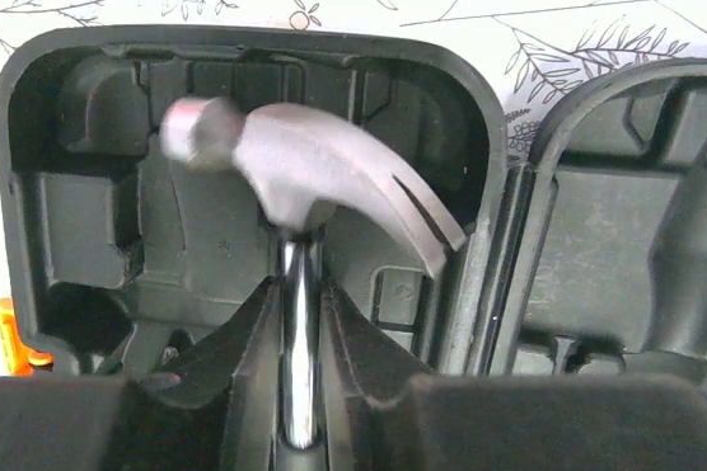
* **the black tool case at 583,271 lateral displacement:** Right 3.4 in
